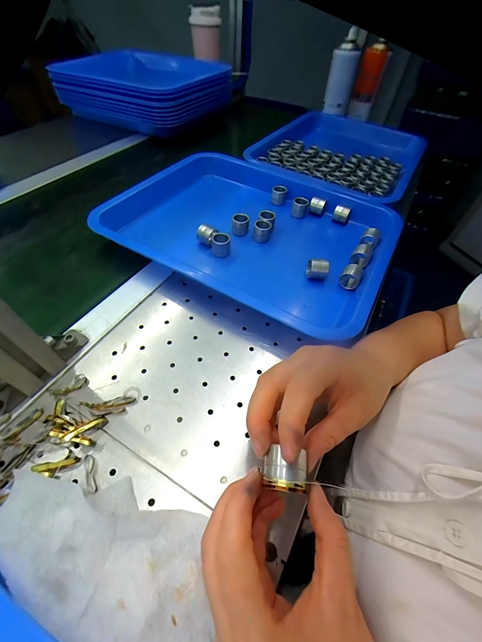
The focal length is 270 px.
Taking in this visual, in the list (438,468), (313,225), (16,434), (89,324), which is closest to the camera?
(438,468)

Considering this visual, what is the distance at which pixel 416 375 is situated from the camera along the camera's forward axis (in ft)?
0.771

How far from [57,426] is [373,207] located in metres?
0.499

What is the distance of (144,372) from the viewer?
10.64 inches

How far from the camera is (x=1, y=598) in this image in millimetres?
148

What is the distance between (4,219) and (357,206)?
567 mm

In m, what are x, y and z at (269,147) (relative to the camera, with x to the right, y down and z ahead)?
(0.060, -0.362, 0.563)

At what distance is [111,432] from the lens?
23.4cm

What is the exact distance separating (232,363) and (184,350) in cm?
5.3

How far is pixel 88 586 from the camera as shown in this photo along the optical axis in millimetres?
168

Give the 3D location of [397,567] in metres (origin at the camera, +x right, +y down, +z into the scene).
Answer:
(0.091, 0.144, 0.157)

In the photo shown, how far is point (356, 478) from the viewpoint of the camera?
0.214 meters

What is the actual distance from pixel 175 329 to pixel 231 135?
2.771 ft

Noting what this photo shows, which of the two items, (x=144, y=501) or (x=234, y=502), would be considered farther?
(x=144, y=501)

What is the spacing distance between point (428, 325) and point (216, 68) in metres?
0.812

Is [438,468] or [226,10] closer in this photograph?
[438,468]

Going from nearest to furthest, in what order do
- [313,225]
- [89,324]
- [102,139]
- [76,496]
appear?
1. [76,496]
2. [89,324]
3. [313,225]
4. [102,139]

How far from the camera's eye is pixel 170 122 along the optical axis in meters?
0.593

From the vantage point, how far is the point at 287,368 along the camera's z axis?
18.6 centimetres

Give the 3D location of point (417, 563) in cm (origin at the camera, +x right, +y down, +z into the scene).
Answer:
(10.0, 13.8, 15.3)

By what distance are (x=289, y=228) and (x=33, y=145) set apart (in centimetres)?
69.9

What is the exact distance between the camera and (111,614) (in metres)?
0.160

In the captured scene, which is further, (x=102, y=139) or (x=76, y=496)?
(x=102, y=139)
